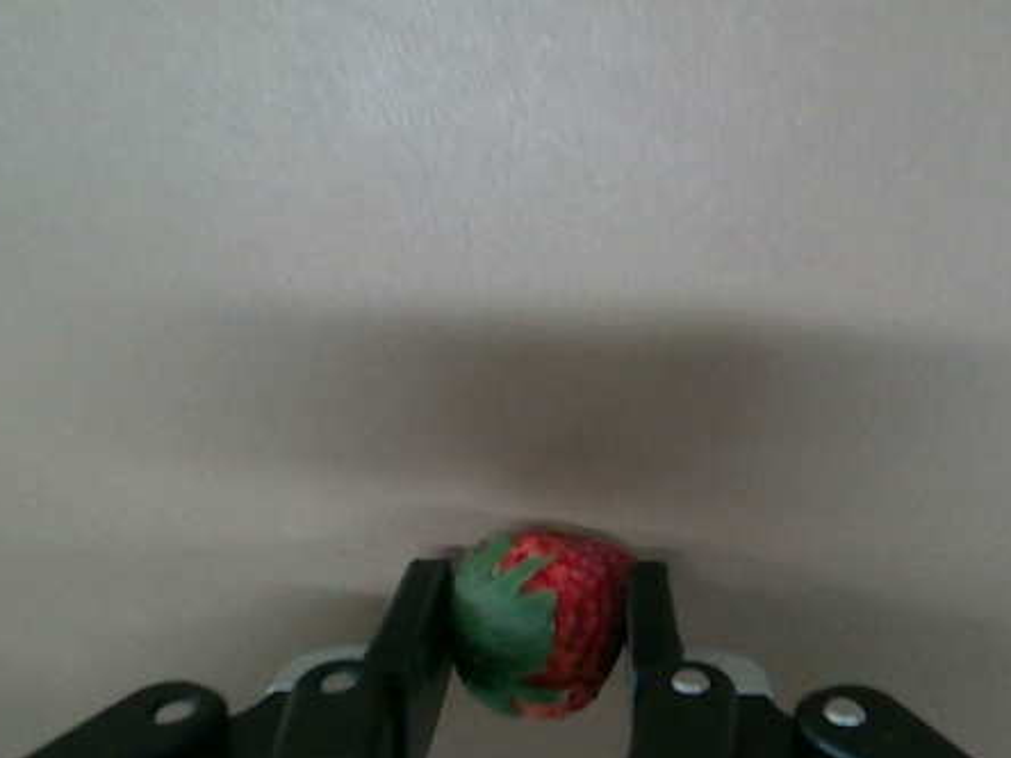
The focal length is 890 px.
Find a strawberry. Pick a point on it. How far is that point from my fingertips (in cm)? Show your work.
Where the fingertips would meet: pixel (534, 614), depth ≈ 16.4 cm
Strawberry: pixel (538, 624), depth ≈ 13.7 cm
Forward = object depth − fingertip depth = 13.7 − 16.4 = -2.7 cm
Right of the fingertips ≈ 0.2 cm
Down from the fingertips ≈ -0.9 cm
Total distance = √(forward² + right² + down²) = √((-2.7)² + 0.2² + (-0.9)²) = 2.9 cm
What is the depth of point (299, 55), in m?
0.15
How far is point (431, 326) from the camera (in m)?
0.16
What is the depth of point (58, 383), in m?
0.16
